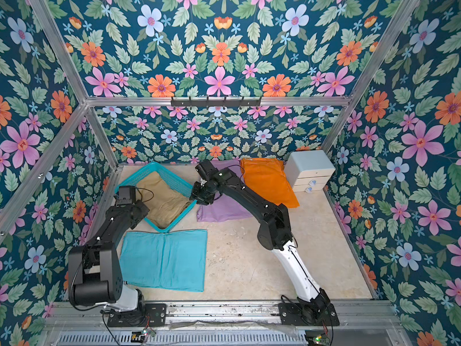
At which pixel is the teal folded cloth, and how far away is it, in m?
(176, 260), 0.862 m
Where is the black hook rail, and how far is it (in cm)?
(207, 103), 94.0 cm
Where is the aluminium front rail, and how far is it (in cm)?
(75, 323), 73.9 cm
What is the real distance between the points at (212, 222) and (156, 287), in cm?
35.9
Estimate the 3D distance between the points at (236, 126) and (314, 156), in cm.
41.5
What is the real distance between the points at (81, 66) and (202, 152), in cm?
67.1
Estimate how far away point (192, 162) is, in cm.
126.2
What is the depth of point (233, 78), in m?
0.888
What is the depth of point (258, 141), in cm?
116.1
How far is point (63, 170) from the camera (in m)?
0.853
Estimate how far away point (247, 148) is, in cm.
118.7
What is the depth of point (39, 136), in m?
0.725
